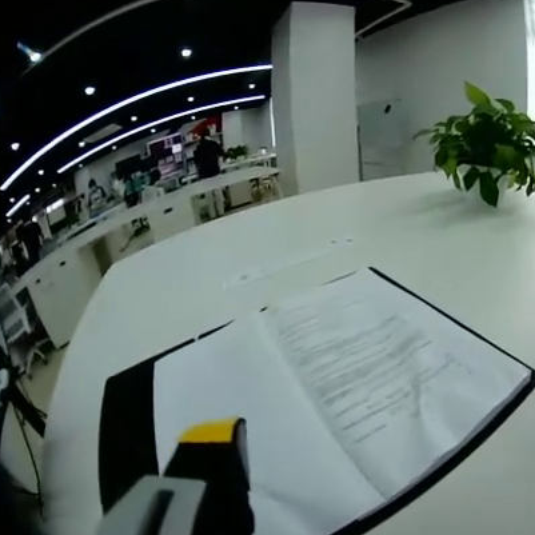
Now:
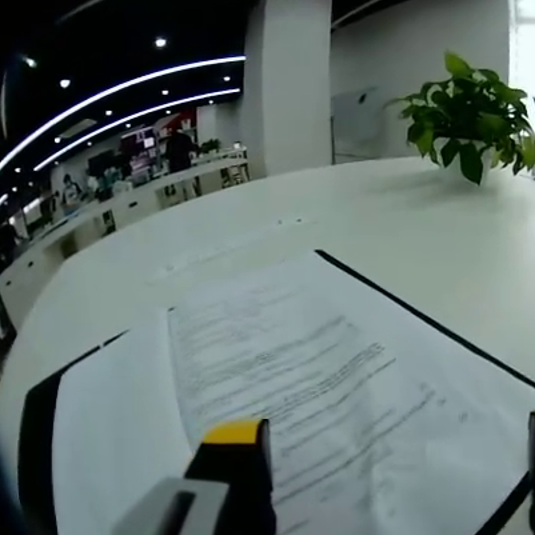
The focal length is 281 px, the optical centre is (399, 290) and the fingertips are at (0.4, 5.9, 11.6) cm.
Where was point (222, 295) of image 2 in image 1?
[305, 301]
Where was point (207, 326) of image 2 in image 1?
[303, 322]
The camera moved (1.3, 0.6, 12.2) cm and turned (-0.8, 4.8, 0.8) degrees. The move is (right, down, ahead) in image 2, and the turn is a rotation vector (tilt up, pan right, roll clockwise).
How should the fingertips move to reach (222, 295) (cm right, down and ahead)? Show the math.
In image 1: (305, 301)
Lens distortion: too large to triangulate
Depth ≈ 23.4 cm
Right of the camera ≈ -17.2 cm
Down from the camera ≈ 0.5 cm
Offset = (right, down, depth) - fingertips = (-17.2, 0.5, 23.4) - (0.4, 5.9, 11.6) = (-17.6, -5.4, 11.8) cm
Between the fingers? no
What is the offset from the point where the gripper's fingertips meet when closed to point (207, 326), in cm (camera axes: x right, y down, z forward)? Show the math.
In image 1: (303, 322)
Lens distortion: too large to triangulate
Depth ≈ 19.6 cm
Right of the camera ≈ -16.2 cm
Down from the camera ≈ 3.0 cm
Offset = (right, down, depth) - fingertips = (-16.2, 3.0, 19.6) - (0.4, 5.9, 11.6) = (-16.6, -2.9, 8.0) cm
Between the fingers? no
